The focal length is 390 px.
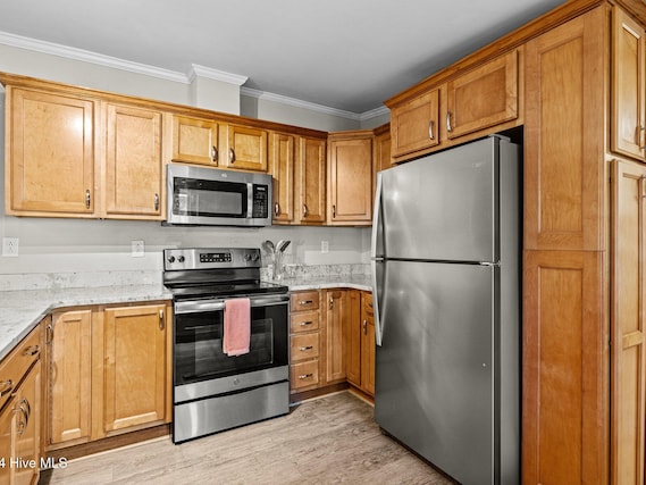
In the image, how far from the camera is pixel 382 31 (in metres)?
2.46

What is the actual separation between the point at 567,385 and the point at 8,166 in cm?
322

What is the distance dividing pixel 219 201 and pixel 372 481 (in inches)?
82.0

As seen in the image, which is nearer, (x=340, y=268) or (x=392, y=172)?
(x=392, y=172)

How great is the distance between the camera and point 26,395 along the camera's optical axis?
1627mm

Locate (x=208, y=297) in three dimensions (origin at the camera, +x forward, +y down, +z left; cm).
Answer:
(259, 36, 75)

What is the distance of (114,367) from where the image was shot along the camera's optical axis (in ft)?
7.82

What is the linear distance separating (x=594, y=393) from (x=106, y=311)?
2.55 meters

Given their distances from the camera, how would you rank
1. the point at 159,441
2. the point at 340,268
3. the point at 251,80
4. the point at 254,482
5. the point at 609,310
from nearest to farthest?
1. the point at 609,310
2. the point at 254,482
3. the point at 159,441
4. the point at 251,80
5. the point at 340,268

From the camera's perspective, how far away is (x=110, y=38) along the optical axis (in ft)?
8.56

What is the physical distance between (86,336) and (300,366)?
1507 mm

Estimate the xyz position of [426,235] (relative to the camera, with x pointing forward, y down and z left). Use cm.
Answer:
(221, -4, -58)

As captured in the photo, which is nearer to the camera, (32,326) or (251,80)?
(32,326)

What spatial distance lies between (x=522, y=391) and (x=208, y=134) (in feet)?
8.57

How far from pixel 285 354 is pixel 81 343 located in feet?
4.32

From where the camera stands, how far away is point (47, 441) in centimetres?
220

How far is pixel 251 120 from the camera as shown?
10.1 ft

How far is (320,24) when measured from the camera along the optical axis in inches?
94.2

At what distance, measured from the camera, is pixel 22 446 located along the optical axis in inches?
61.4

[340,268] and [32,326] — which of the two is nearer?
[32,326]

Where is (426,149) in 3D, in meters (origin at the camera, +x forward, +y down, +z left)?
(2.53, -0.60, -0.67)

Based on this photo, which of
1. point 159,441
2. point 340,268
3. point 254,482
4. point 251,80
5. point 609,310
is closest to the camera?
point 609,310

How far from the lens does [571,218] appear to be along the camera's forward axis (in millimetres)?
1736
